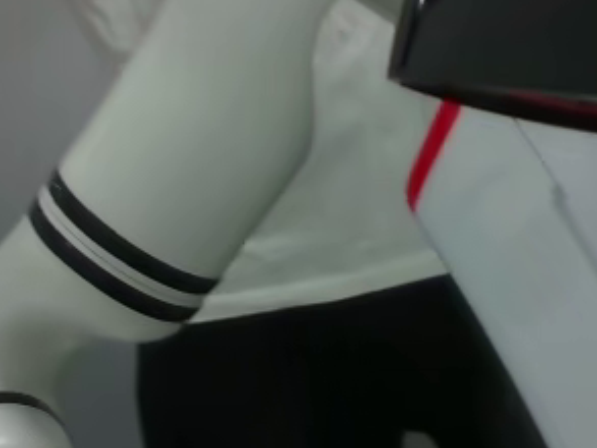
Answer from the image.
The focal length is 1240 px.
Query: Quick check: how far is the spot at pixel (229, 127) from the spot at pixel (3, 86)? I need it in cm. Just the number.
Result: 65.4
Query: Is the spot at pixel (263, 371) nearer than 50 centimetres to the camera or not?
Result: no
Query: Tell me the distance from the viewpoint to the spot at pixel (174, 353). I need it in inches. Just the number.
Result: 35.2
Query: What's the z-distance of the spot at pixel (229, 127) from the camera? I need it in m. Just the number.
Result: 0.469
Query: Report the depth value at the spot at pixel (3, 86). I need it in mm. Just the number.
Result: 1076
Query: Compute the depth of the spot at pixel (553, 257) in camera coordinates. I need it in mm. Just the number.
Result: 301
